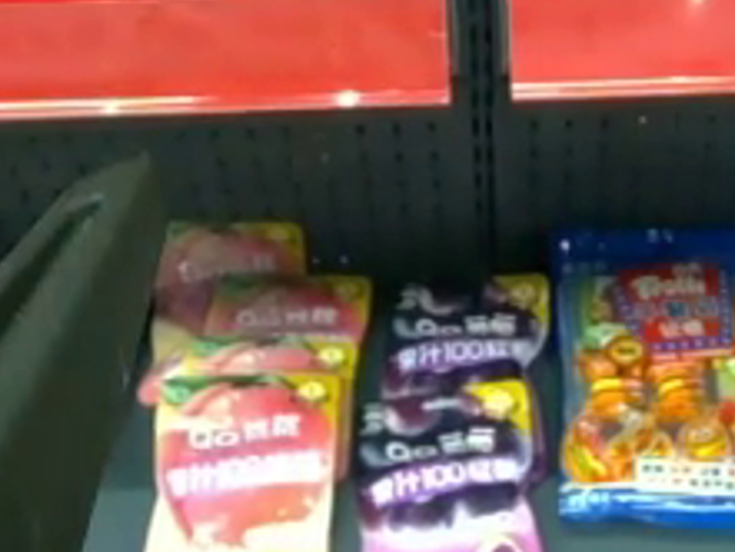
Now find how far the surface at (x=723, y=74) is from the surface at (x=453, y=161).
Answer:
426 mm.
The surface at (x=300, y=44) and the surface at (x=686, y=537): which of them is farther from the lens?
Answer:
The surface at (x=686, y=537).
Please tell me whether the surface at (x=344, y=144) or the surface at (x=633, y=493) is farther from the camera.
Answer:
The surface at (x=344, y=144).
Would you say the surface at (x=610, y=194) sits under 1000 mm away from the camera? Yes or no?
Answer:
Yes.
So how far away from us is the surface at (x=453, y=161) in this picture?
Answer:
741 mm.
